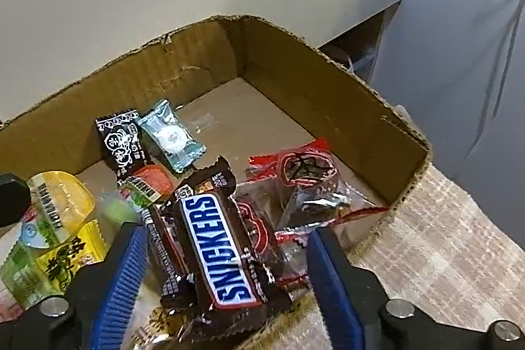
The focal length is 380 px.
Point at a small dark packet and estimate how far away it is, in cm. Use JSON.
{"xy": [118, 132], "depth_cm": 24.0}
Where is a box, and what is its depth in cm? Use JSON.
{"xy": [250, 87], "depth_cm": 28.9}
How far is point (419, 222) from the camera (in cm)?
21.8
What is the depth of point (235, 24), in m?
0.26
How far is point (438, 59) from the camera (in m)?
0.61
